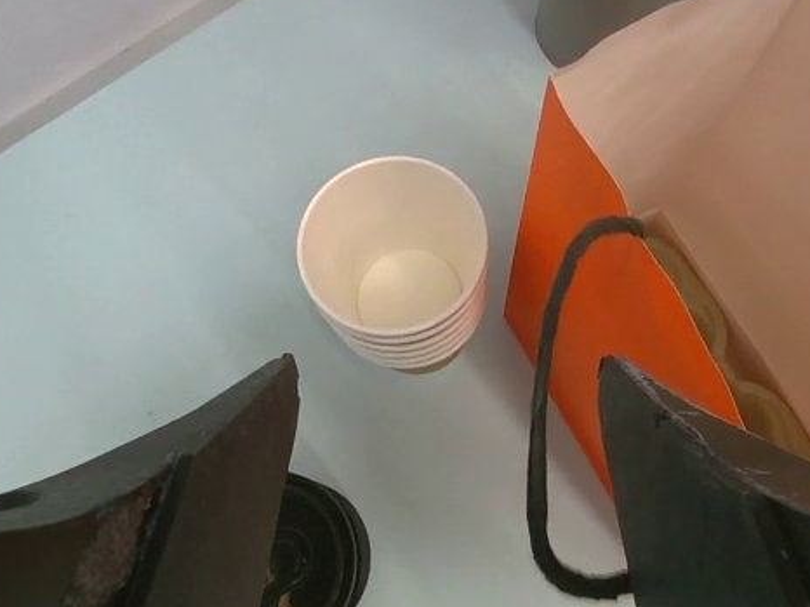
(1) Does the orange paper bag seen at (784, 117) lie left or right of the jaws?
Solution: right
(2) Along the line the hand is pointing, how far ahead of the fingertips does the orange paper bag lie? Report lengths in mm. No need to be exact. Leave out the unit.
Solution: 157
